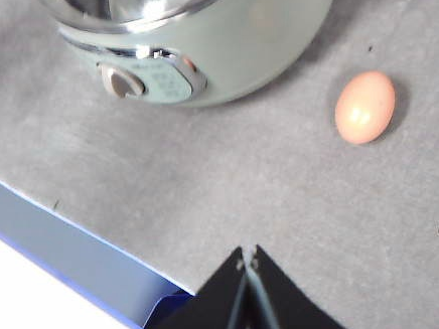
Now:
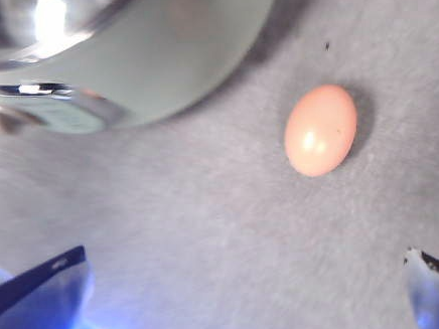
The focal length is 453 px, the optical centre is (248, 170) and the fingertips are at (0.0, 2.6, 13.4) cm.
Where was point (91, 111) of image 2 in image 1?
[185, 77]
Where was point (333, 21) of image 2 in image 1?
[375, 30]
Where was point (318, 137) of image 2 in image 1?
[363, 110]
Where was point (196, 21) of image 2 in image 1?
[274, 11]
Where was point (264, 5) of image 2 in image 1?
[322, 11]
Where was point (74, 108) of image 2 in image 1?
[174, 72]
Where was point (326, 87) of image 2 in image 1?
[371, 73]
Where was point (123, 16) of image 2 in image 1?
out of view
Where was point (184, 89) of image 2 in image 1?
[257, 70]
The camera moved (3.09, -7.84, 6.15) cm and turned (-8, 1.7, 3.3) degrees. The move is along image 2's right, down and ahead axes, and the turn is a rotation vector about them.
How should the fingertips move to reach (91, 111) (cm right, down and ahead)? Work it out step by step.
Same point in image 1: (185, 77)
Lens distortion: small
Without the rotation = (185, 77) rotated by (8, -1.7, -3.3) degrees = (161, 13)
Parallax in y = 13 - 111 = -98 px
Pixels from centre = 13 - 170 = -157 px
Depth = (focal length · move down - pixels from centre · move ahead) / parallax = (453 · (-7.84) - (-157) · 6.15) / (-98) = (-3551.52 - (-965.55)) / (-98) = -2585.97 / (-98) = 26.4 cm
Right of the camera = (x - centre x) · depth / focal length = (91 - 248) · 26.4 / 453 = -9.1 cm
Down from the camera = (y - centre y) · depth / focal length = (111 - 170) · 26.4 / 453 = -3.4 cm
From the fingertips = (right, down, depth) - fingertips = (-9.1, -3.4, 26.4) - (0.0, 2.6, 13.4) = (-9.1, -6.0, 13.0) cm
Would closing now pinch that exact spot? no
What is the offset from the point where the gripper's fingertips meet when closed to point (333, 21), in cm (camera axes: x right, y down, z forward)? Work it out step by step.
Same point in image 1: (375, 30)
Lens distortion: small
Without the rotation = (375, 30) rotated by (8, -1.7, -3.3) degrees = (357, -49)
Parallax in y = -49 - 21 = -70 px
Pixels from centre = -49 - 170 = -219 px
Depth = (focal length · move down - pixels from centre · move ahead) / parallax = (453 · (-7.84) - (-219) · 6.15) / (-70) = (-3551.52 - (-1346.85)) / (-70) = -2204.67 / (-70) = 31.5 cm
Right of the camera = (x - centre x) · depth / focal length = (333 - 248) · 31.5 / 453 = 5.9 cm
Down from the camera = (y - centre y) · depth / focal length = (21 - 170) · 31.5 / 453 = -10.4 cm
From the fingertips = (right, down, depth) - fingertips = (5.9, -10.4, 31.5) - (0.0, 2.6, 13.4) = (5.9, -13.0, 18.1) cm
Would closing now pinch that exact spot? no
